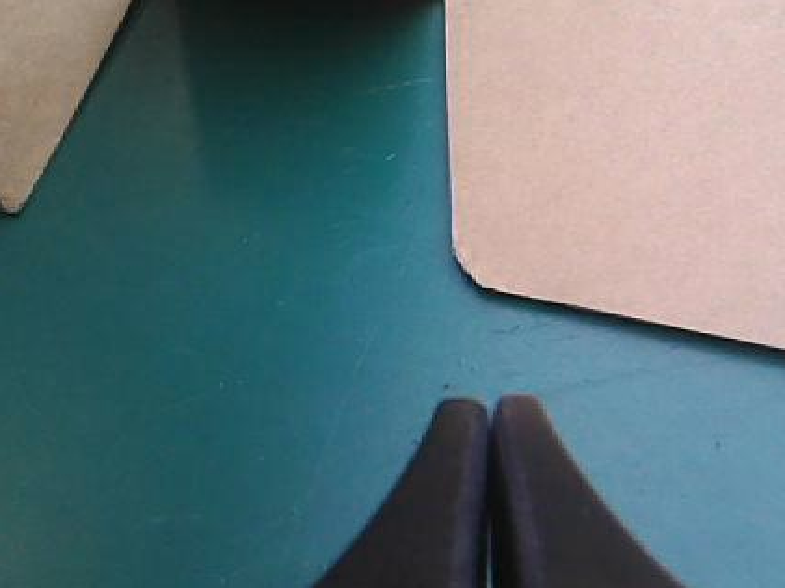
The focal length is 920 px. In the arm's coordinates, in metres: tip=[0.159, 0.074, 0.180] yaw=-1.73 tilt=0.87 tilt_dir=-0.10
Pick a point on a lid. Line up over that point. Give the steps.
Lid: at (754, 60)
Where the gripper would land: (500, 577)
Offset right in the image ≈ 0.073 m
Offset up in the image ≈ 0.140 m
Image right, in the arm's axes = (cos(yaw), sin(yaw)) = (cos(-1.73), sin(-1.73)) = (-0.159, -0.987)
Image up, in the arm's axes = (-sin(yaw), cos(yaw)) = (0.987, -0.159)
Move = offset right · image right + offset up · image up = 0.073 · (-0.159, -0.987) + 0.140 · (0.987, -0.159) = (0.127, -0.094) m
Goal = tip + move = (0.159, 0.074) + (0.127, -0.094) = (0.286, -0.020) m
Length of the move = √(0.127² + (-0.094)²) = 0.158 m
Already lined up (within 0.02 m)? 0.158 ≥ 0.02, so no
